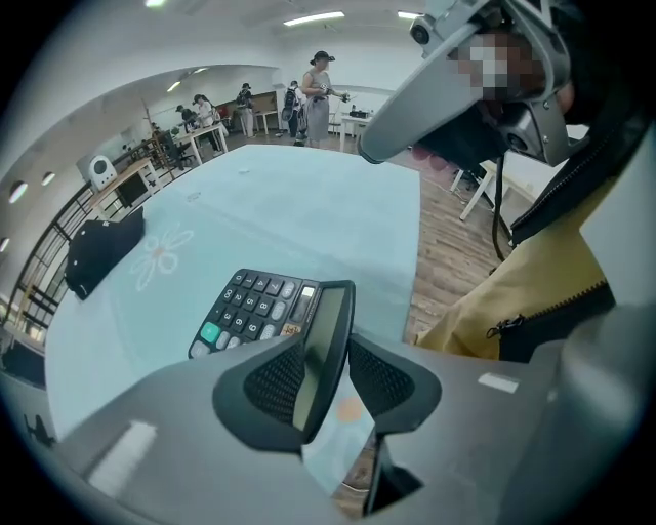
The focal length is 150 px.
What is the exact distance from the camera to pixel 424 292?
1.038 meters

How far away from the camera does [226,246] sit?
0.712 feet

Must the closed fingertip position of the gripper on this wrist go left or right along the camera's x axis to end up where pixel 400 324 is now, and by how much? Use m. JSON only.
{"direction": "right", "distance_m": 0.072}

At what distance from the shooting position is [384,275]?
0.190m

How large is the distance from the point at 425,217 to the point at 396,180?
1571 mm

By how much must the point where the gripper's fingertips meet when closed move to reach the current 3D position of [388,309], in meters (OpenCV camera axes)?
(0.062, 0.004, 0.053)

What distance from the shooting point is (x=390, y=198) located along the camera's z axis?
303 mm

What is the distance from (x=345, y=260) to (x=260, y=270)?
113 millimetres

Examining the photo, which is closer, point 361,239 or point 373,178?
point 361,239

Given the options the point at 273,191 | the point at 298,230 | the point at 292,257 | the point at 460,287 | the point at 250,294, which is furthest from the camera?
the point at 460,287

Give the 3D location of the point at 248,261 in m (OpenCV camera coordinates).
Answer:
(-0.109, 0.005, 0.201)

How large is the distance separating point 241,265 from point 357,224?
189 millimetres

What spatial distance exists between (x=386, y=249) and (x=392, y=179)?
25.6 cm

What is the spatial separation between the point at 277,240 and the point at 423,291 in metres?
1.184

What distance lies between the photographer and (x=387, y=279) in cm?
18.6

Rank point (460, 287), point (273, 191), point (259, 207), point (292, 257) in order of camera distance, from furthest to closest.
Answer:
point (460, 287) → point (273, 191) → point (259, 207) → point (292, 257)

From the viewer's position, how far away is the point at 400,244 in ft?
0.731

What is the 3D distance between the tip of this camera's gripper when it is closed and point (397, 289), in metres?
0.105

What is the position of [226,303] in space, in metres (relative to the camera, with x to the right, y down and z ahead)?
(-0.108, 0.048, 0.145)

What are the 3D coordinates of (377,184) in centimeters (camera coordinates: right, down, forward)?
(12.3, -18.1, 34.2)

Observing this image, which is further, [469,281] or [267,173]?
[469,281]

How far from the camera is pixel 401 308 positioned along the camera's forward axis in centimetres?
16.3

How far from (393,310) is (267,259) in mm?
172

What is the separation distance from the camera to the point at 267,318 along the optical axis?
137 millimetres

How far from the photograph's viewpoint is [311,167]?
0.396 meters

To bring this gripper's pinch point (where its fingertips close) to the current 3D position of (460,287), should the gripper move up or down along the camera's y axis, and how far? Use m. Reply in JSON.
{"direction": "down", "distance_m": 0.194}

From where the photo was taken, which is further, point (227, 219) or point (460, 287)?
point (460, 287)
